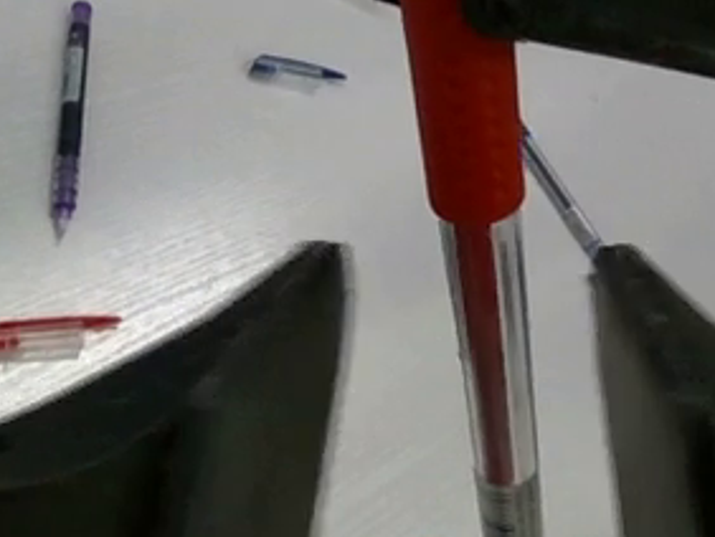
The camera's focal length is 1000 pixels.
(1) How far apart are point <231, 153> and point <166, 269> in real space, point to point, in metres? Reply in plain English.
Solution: Going straight from point <231, 153> to point <166, 269> covers 0.069 m.
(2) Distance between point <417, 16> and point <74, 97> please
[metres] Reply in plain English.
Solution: distance from point <417, 16> to point <74, 97> is roughly 0.383 m
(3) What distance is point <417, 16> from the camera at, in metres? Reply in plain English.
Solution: Looking through the camera, point <417, 16> is about 0.089 m away.
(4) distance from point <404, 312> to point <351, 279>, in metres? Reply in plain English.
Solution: Measured point to point, point <404, 312> and point <351, 279> are 0.029 m apart.
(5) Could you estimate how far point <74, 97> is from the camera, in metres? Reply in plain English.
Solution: Relative to the camera, point <74, 97> sits at a depth of 0.447 m.
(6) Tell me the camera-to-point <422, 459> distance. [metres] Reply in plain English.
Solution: Point <422, 459> has a depth from the camera of 0.441 m.
